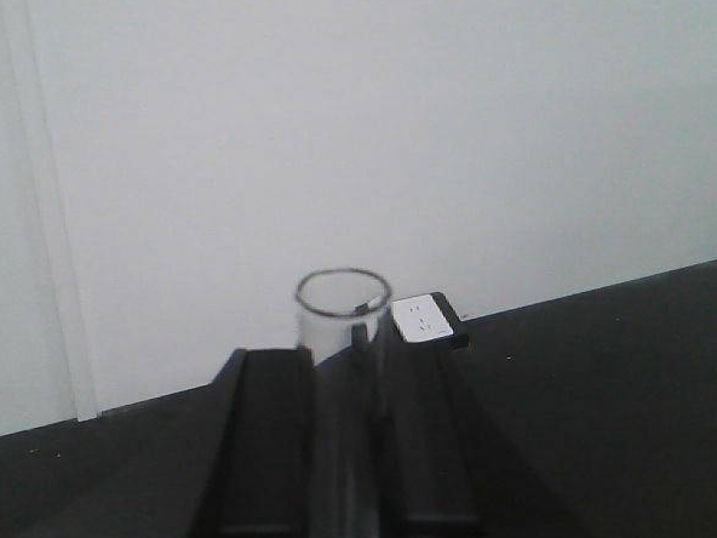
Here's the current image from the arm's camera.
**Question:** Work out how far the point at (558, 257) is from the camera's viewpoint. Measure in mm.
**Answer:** 1138mm or so.

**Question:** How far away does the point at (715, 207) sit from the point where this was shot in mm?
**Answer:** The camera is 1286mm from the point at (715, 207).

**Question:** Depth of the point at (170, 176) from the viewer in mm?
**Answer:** Somewhere near 783mm.

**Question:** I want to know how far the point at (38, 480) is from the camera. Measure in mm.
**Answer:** About 690mm from the camera.

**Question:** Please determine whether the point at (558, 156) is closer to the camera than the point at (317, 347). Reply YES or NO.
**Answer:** NO

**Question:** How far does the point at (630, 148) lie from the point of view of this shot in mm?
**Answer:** Its depth is about 1140mm.

